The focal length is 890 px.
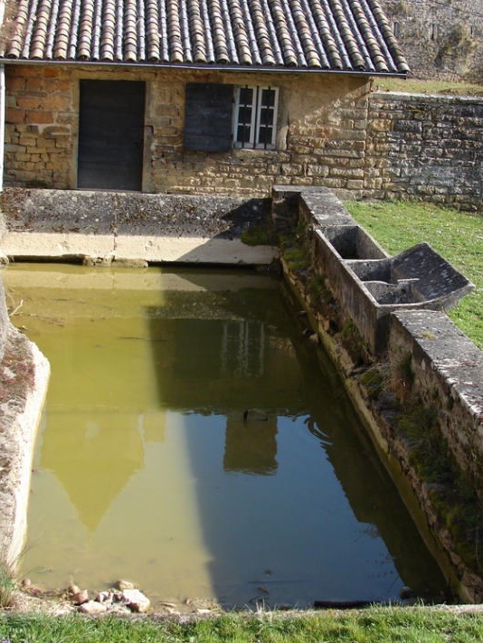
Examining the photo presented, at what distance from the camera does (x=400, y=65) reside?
1429cm

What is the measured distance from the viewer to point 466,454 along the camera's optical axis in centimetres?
580

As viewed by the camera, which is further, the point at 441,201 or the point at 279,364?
the point at 441,201

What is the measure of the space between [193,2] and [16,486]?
11227mm

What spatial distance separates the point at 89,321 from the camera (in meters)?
10.5

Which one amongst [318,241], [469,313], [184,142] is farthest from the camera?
[184,142]

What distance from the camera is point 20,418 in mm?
6745

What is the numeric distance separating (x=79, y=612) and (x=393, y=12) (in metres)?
27.9

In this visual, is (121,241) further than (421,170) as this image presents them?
No

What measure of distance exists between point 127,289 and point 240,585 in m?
6.58

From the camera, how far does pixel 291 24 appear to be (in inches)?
585

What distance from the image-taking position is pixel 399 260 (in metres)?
9.60

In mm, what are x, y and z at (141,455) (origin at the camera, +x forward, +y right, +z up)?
(7436, -830, -1112)

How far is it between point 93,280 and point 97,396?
12.3 feet

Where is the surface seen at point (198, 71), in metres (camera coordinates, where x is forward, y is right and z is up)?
(14.18, -0.69, 4.00)

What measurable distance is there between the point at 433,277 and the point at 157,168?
6.97 metres

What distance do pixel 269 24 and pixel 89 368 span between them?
26.6 ft

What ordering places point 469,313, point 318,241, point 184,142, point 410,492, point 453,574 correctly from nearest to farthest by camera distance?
point 453,574
point 410,492
point 469,313
point 318,241
point 184,142

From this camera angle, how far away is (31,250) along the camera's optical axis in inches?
496

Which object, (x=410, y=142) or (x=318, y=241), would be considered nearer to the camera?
(x=318, y=241)

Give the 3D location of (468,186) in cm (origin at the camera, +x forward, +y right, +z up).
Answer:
(1502, 388, 230)

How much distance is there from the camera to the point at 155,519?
6.42 metres

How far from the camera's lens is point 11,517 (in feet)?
17.7
